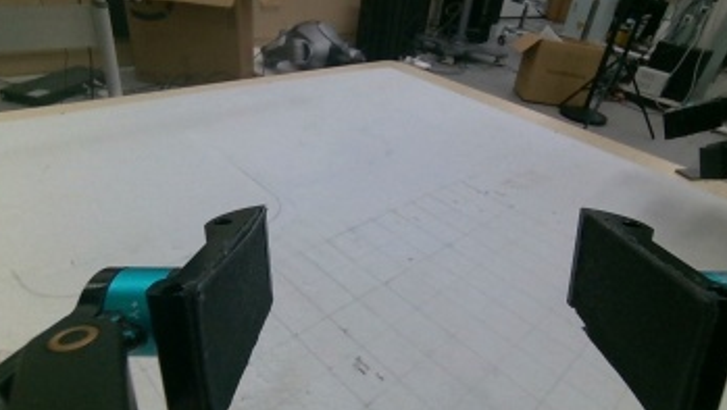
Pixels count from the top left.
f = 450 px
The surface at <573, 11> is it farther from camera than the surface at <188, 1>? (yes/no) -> Yes
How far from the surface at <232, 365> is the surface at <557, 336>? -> 7.6 inches
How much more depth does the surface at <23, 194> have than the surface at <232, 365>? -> 7.8 inches
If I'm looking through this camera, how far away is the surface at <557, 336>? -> 8.9 inches
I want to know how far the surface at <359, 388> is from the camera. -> 7.4 inches
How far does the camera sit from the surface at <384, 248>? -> 10.7 inches
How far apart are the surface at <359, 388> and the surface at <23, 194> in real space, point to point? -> 9.3 inches
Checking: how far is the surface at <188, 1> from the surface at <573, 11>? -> 112.8 inches
